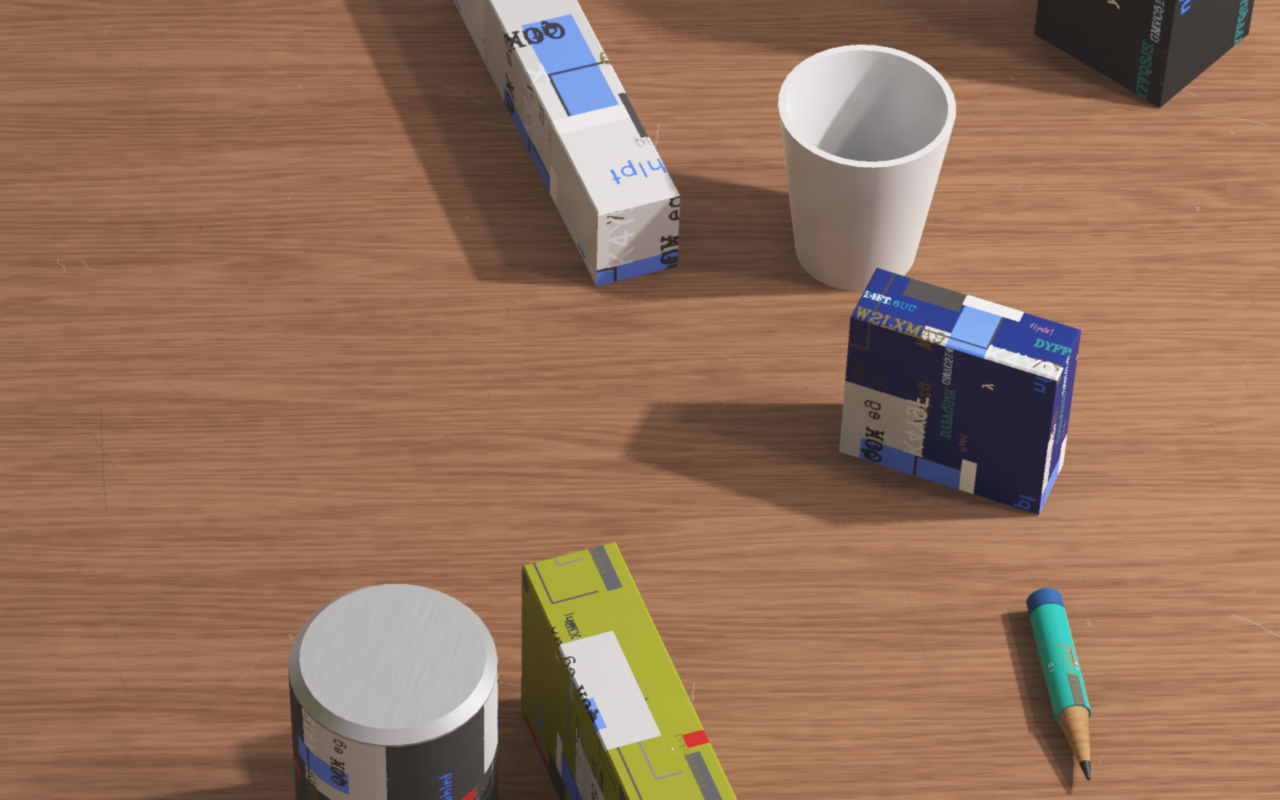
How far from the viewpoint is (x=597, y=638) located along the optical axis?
1.61 m

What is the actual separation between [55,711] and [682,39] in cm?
45.3

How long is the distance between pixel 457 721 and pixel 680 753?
0.267 feet

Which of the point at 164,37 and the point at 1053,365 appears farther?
the point at 164,37

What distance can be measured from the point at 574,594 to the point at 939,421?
203 millimetres

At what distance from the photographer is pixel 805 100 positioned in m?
1.84

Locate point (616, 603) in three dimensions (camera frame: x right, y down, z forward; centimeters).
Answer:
(-0.9, 7.4, 162.5)

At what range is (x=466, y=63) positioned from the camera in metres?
1.95

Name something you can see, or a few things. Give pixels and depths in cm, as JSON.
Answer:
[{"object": "marker", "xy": [1061, 671], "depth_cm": 170.2}]

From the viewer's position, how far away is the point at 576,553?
64.60 inches

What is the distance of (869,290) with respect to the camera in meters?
1.75

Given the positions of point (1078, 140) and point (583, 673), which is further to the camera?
point (1078, 140)

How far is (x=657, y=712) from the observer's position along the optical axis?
5.219ft

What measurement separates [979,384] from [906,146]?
159 mm

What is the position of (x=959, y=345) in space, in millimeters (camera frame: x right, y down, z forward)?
(124, -21, 1726)

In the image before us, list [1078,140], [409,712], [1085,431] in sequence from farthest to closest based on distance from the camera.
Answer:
[1078,140], [1085,431], [409,712]

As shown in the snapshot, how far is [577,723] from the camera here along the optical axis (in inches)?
63.43

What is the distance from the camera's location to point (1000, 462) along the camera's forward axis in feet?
5.78
